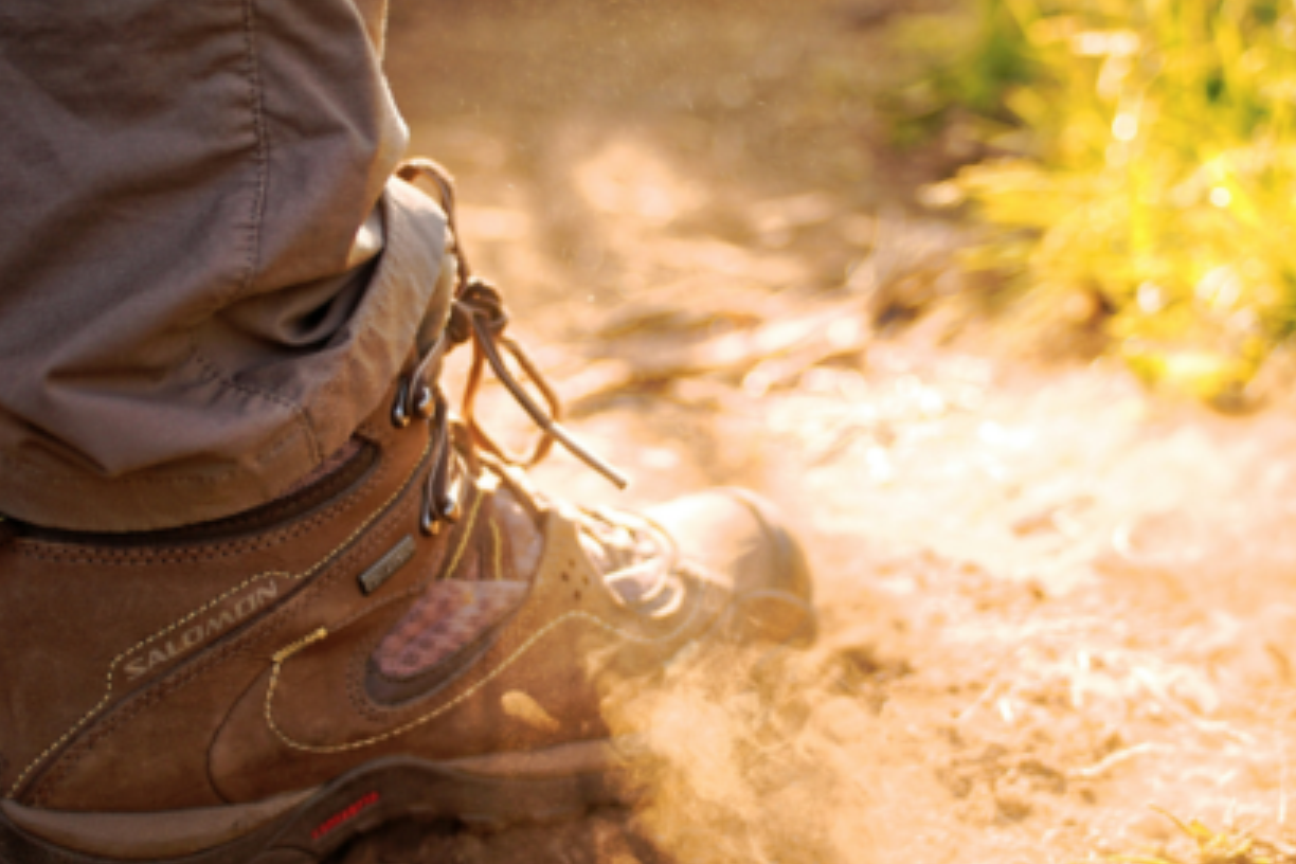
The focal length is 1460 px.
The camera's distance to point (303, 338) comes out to 36.8cm.
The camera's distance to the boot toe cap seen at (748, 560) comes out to 50.3cm.
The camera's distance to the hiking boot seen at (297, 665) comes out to 41.2cm.
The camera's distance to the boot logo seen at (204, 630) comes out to 39.4cm.
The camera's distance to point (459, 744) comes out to 43.9cm.
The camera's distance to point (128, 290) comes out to 33.4cm.
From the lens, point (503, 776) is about 44.3cm away.
